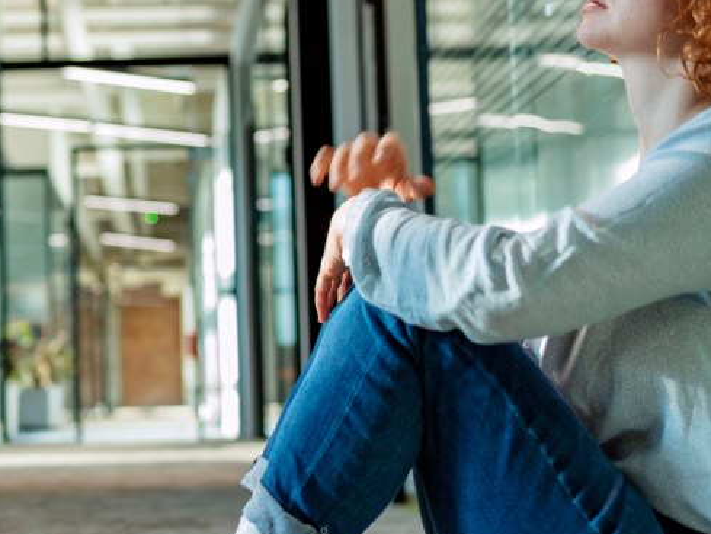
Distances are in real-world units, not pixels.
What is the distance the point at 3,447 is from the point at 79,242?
16.2 feet

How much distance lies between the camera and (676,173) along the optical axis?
1416 mm

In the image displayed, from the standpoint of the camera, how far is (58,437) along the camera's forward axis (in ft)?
48.1

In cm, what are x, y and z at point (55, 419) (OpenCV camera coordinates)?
(-260, 133, 1462)

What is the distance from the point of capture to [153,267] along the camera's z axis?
1080 inches

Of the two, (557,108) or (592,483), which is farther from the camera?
(557,108)

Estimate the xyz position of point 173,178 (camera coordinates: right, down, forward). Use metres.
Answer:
(-2.11, -1.03, 19.66)

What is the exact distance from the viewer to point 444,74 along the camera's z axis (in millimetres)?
4533

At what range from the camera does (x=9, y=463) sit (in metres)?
9.34

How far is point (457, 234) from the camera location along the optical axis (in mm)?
1410

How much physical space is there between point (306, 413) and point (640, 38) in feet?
1.54

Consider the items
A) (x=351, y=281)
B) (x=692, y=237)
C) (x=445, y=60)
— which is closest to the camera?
(x=692, y=237)

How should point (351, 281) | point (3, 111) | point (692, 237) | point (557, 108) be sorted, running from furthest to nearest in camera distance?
point (3, 111) → point (557, 108) → point (351, 281) → point (692, 237)

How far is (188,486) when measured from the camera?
647 centimetres

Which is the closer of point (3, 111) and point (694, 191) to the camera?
point (694, 191)

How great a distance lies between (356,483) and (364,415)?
0.06 metres

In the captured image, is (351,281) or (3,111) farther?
(3,111)

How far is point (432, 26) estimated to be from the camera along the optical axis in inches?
180

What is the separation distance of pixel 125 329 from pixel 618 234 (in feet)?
104

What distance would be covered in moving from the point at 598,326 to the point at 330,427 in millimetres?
269

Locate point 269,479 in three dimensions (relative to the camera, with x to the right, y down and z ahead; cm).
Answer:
(-8, 19, 150)

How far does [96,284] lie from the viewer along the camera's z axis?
864 inches

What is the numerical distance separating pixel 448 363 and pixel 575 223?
0.17 m
